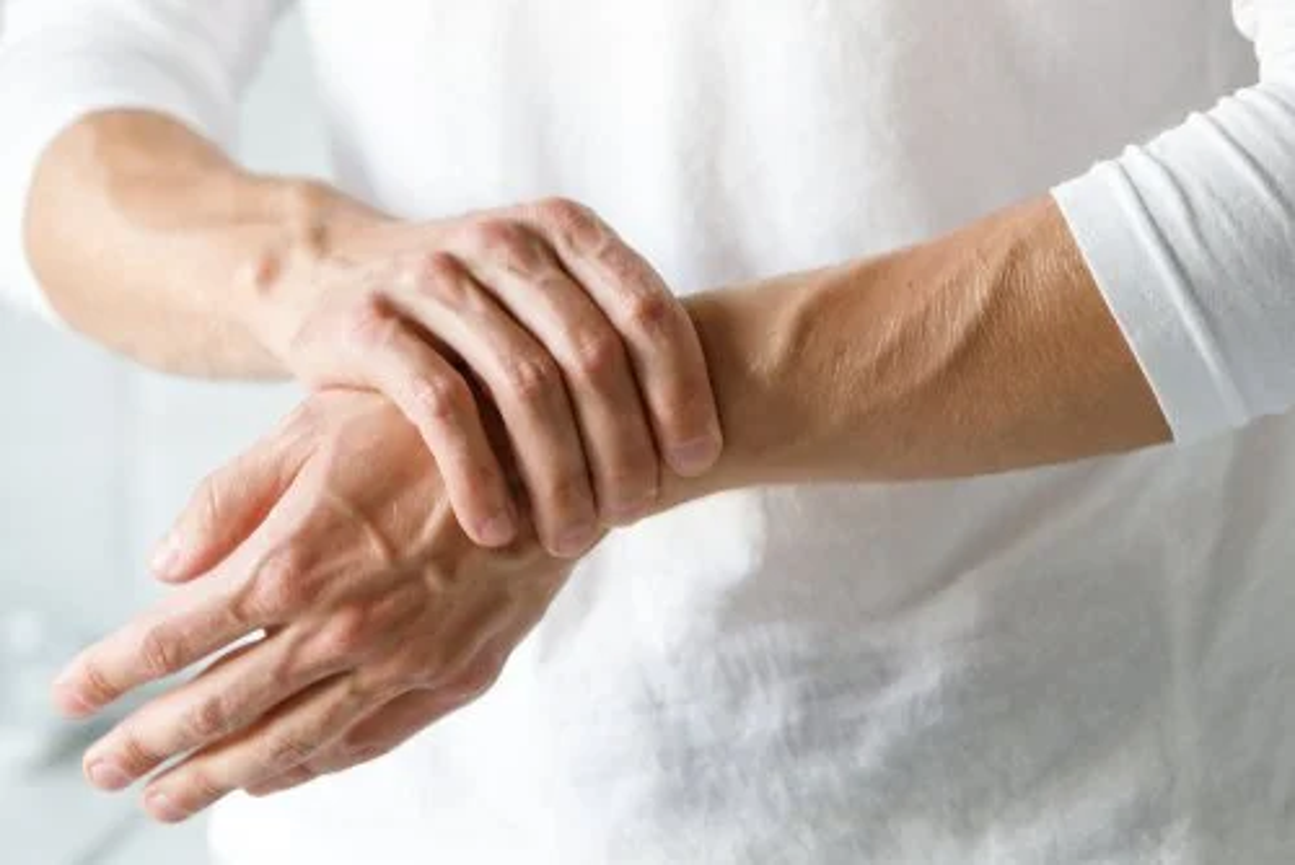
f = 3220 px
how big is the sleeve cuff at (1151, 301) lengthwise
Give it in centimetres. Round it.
about 10 cm
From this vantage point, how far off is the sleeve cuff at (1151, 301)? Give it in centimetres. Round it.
about 111 cm
